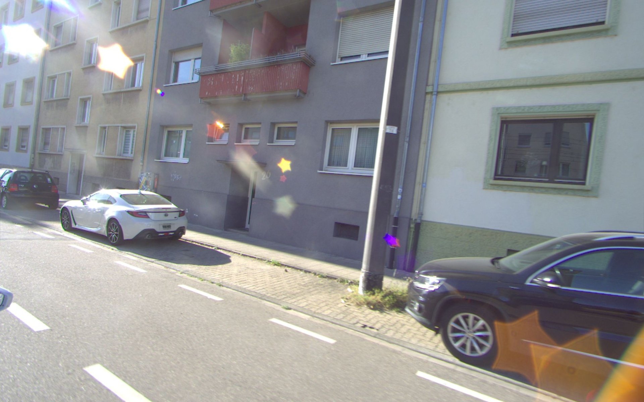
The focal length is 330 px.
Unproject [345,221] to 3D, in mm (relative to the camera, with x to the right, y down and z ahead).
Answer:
(608, 299, 9258)

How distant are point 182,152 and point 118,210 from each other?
20.4 feet

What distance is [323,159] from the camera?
10.1m

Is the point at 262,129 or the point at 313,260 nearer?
the point at 313,260

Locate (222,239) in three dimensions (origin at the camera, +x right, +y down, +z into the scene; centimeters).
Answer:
(-310, 89, 1021)

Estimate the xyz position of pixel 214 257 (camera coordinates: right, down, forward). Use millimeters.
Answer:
(-2640, 1100, 7986)

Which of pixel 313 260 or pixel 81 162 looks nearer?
pixel 313 260

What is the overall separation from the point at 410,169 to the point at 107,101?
644 inches

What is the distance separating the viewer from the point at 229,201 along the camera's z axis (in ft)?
39.1

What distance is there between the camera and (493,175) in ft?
24.9

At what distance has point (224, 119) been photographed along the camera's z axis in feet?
39.9

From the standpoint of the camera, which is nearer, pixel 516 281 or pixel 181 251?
pixel 516 281

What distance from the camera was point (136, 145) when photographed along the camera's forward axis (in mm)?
15300

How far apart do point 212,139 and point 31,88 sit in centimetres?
1921

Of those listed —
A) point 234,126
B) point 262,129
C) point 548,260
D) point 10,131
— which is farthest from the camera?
point 10,131

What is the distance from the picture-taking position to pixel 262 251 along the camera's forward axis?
901 cm

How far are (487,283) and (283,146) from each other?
26.3 ft

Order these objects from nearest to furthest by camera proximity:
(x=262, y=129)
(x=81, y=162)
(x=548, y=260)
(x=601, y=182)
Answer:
1. (x=548, y=260)
2. (x=601, y=182)
3. (x=262, y=129)
4. (x=81, y=162)

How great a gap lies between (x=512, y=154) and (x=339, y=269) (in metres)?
8.43

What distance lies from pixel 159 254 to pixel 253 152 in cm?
475

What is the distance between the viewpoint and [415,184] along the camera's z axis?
8.39 m

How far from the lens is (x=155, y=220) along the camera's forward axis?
8219mm

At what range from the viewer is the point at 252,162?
1072cm
